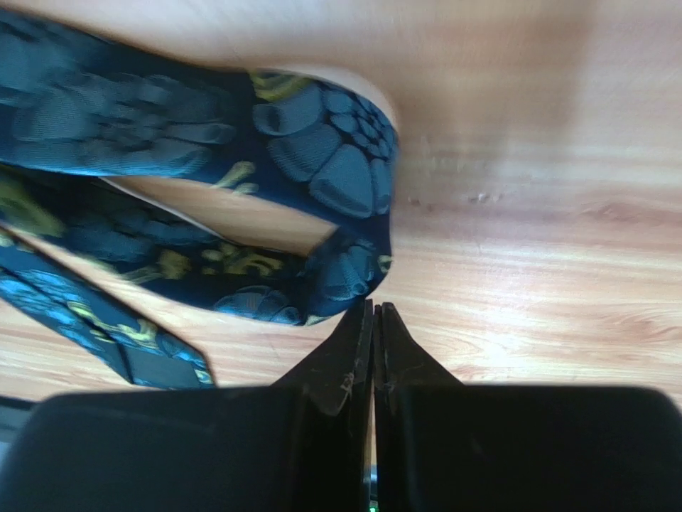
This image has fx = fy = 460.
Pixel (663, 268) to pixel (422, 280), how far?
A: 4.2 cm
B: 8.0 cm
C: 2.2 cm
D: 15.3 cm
B
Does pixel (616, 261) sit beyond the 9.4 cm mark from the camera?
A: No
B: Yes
B
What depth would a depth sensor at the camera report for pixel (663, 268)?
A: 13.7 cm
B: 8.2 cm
A
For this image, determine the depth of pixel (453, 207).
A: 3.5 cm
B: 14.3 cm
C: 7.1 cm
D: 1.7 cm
B
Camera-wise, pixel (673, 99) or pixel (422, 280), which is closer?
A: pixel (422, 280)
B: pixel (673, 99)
B
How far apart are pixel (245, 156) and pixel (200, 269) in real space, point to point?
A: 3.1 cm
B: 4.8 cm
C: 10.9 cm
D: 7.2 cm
D
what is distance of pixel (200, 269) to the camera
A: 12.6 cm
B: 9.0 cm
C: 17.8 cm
C
